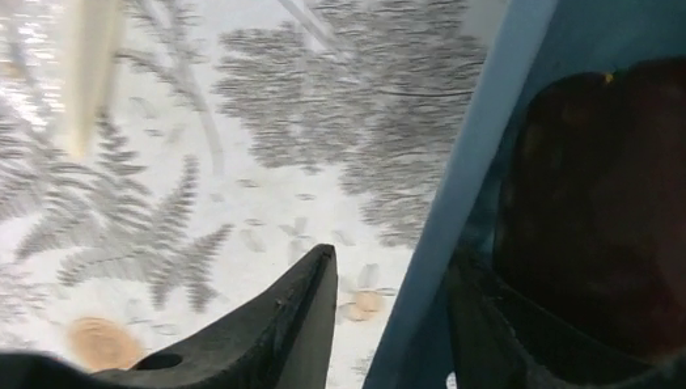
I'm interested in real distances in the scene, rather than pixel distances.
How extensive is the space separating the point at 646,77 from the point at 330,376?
0.173 meters

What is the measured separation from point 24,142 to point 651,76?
0.217 meters

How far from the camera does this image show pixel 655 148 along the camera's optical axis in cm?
10.3

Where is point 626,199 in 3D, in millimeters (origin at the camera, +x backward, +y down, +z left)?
(-104, 1, -54)

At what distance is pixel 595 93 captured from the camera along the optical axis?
0.113m

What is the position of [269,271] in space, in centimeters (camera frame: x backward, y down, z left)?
(-21.8, 2.9, 2.7)

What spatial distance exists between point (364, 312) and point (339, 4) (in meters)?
0.111

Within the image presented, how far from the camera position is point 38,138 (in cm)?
22.2

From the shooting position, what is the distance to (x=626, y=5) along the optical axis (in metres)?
0.134

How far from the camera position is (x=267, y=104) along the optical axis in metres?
0.185

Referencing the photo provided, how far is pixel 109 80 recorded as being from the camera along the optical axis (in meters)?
0.199

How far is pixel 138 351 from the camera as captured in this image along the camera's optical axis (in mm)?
263

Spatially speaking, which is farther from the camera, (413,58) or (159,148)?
(159,148)

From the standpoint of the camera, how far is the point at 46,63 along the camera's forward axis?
0.670 feet

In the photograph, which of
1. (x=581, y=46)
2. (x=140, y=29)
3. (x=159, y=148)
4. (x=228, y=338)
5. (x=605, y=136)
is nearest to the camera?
(x=228, y=338)

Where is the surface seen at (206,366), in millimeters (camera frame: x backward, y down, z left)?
(-73, 21, 17)

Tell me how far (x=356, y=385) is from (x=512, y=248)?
135mm

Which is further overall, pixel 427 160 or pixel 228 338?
pixel 427 160

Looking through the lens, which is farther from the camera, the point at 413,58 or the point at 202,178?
the point at 202,178

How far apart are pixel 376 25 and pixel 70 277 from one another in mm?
177

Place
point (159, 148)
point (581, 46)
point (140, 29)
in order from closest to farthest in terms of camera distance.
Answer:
1. point (581, 46)
2. point (140, 29)
3. point (159, 148)

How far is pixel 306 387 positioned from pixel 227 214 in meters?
0.119

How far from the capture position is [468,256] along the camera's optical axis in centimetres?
12.4
